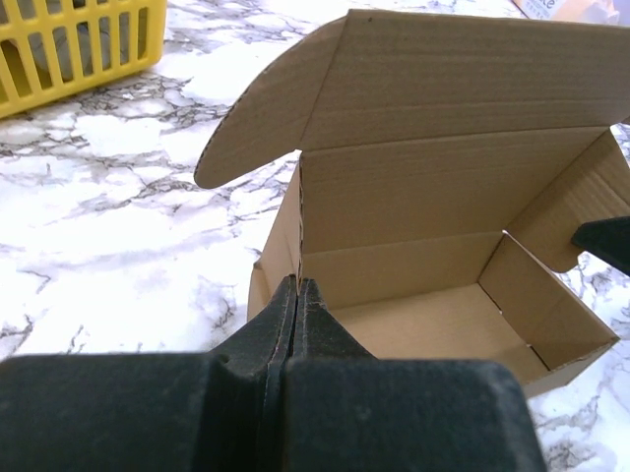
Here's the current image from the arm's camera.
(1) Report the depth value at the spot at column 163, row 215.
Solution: Around 25.3 centimeters.
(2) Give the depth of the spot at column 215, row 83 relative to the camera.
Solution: Around 33.4 centimeters.
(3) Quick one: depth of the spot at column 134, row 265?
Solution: Around 23.1 centimeters.
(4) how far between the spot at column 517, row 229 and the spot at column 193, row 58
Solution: Around 30.2 centimeters.
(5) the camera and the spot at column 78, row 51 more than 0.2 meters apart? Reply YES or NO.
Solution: YES.
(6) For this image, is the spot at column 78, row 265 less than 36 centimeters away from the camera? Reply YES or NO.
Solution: YES.
